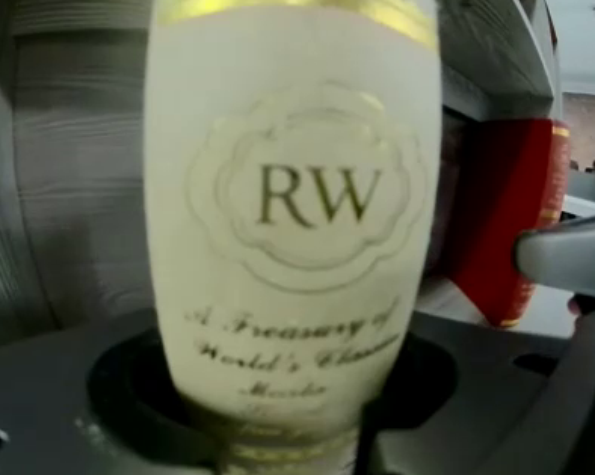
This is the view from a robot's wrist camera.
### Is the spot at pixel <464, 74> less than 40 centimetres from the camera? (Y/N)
Y.

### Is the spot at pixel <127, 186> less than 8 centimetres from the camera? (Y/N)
N.

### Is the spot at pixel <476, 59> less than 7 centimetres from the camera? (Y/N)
N.

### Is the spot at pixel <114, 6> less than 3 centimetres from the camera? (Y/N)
N.

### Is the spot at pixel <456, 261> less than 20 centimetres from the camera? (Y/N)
N.

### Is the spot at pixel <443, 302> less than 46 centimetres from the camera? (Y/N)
Y.

